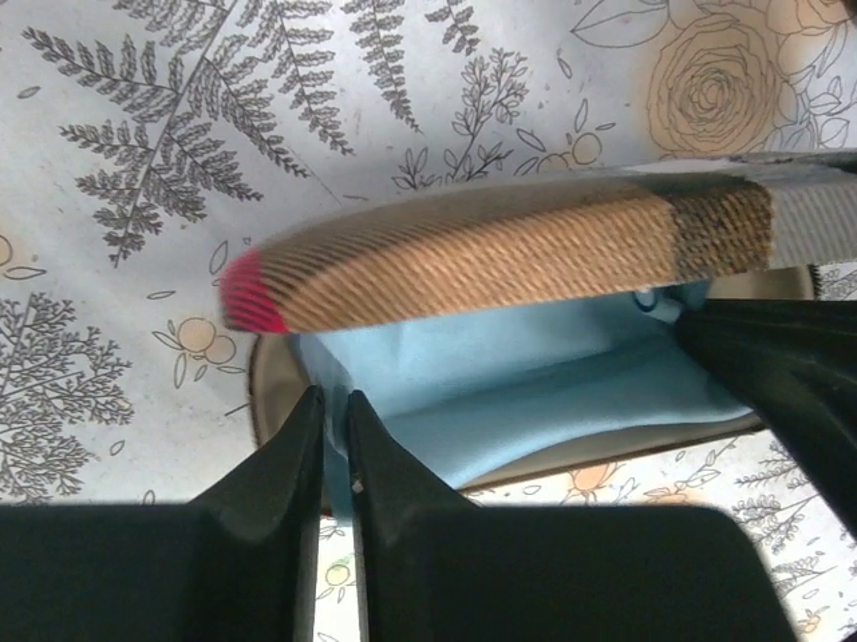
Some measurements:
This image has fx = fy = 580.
I need to line up with the light-blue cloth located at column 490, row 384. How far sideways in centimetres?
Right: 4.3 cm.
Along the approach axis only, how far from the fingertips to the light-blue cloth in centimetres?
Roughly 1.1 cm.
